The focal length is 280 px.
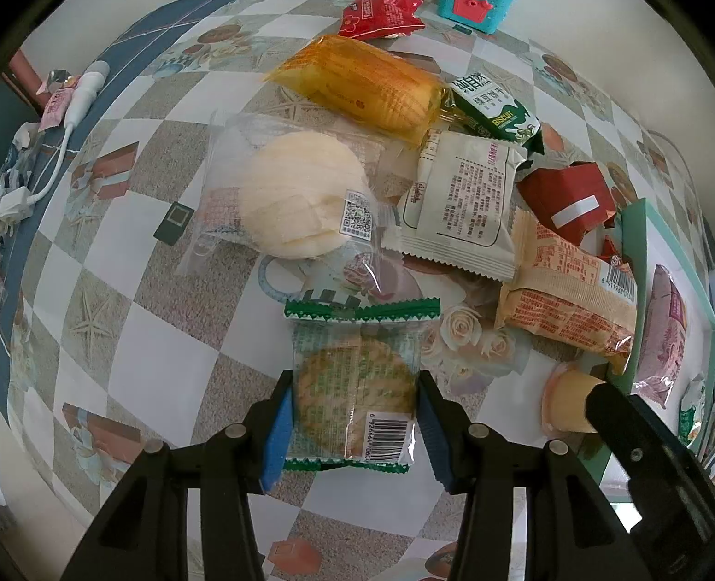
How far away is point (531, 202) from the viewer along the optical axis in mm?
145

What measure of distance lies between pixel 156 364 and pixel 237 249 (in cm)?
7.6

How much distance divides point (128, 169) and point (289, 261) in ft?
0.495

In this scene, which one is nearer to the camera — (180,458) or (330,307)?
(180,458)

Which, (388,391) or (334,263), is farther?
(334,263)

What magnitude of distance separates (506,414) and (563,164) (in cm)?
18.4

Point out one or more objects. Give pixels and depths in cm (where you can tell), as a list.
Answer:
- transparent film pack (290,191)
- orange cellophane pack (360,88): 12.1 cm

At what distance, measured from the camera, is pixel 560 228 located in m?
0.132

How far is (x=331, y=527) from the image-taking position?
0.108 m

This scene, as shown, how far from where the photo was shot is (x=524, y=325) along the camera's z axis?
11.8cm

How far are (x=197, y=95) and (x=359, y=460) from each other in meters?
0.257

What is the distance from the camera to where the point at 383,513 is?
0.112 metres

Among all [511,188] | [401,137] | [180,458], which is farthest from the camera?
[401,137]

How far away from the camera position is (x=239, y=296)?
0.422 feet

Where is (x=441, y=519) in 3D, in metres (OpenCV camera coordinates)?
(0.046, 0.123, 0.111)

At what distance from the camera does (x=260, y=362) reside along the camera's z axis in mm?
123

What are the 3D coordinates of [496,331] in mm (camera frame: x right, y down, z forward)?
(72, 20, 132)

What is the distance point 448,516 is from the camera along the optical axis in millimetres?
112
